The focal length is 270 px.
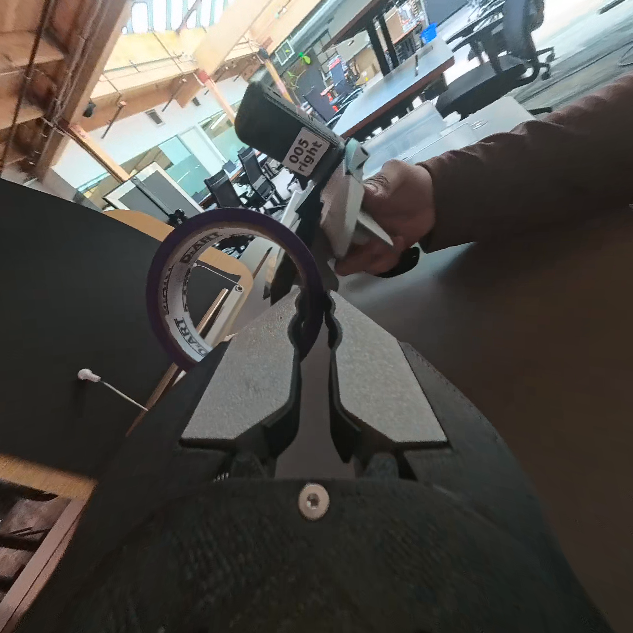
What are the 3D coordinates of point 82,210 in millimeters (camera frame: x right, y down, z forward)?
(-331, -150, 375)

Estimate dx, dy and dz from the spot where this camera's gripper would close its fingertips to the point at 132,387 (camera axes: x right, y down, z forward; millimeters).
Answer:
(-191, 88, 124)

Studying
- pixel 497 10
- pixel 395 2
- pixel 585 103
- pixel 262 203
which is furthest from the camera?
pixel 262 203

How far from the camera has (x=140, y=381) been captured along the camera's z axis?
0.28 m

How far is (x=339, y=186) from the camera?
6.75 inches

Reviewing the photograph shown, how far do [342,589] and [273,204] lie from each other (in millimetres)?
4915

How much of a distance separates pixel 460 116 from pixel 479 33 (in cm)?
37.6

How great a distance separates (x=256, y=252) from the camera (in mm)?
807

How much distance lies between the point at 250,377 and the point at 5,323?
1.123 feet

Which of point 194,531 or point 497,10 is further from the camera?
point 497,10

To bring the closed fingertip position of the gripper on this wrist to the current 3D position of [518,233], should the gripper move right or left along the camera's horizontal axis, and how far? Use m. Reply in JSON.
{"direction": "right", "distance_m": 0.212}

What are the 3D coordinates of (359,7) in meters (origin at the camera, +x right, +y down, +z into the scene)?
(0.653, -4.651, 4.001)

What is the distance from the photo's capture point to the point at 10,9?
301.4 centimetres

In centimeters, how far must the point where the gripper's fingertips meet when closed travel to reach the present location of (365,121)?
167.3

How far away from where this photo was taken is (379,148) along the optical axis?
0.49m

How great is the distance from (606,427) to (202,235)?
0.25 meters

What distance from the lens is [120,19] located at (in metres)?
3.34

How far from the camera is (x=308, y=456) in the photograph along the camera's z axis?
0.811 ft

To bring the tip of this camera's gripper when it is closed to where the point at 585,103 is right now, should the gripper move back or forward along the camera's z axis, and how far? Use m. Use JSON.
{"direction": "forward", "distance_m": 0.075}

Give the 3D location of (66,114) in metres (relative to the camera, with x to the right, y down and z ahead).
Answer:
(-4.088, -3.291, 4.336)

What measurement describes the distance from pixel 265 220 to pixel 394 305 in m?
0.22

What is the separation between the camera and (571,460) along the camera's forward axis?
15.1 cm

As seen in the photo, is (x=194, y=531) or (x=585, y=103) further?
(x=585, y=103)

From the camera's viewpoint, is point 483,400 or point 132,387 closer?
point 483,400

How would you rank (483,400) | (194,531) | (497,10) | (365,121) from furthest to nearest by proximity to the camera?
(497,10), (365,121), (483,400), (194,531)

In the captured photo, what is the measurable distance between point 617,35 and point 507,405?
137.72 inches

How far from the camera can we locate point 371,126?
4.895 feet
